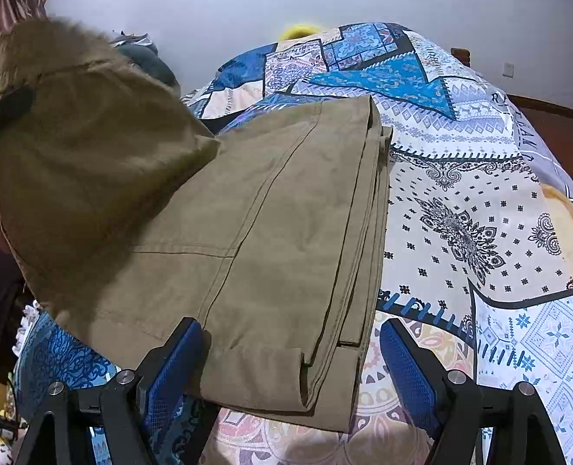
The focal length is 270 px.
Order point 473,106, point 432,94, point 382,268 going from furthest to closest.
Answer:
point 432,94 → point 473,106 → point 382,268

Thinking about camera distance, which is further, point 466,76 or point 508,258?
point 466,76

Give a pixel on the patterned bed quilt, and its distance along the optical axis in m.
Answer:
[494, 228], 0.214 m

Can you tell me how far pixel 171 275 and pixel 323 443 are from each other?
116 millimetres

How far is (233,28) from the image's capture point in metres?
1.205

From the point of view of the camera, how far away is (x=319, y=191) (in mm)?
176

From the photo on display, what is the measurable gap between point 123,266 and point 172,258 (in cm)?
4.0

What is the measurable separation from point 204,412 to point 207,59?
5.887 ft

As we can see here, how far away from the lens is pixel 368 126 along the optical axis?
0.249 metres

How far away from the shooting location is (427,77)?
41.4cm

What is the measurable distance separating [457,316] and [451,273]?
36mm

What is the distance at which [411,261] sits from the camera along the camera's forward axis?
153 millimetres

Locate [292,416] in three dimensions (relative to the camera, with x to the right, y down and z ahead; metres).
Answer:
(0.002, 0.070, 0.085)

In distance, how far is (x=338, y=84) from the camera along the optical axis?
0.382 meters

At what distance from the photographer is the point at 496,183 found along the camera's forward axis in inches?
9.00

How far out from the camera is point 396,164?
0.963 feet

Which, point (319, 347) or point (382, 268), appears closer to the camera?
point (319, 347)

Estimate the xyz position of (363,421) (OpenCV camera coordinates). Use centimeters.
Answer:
(3.0, 7.3, 8.2)
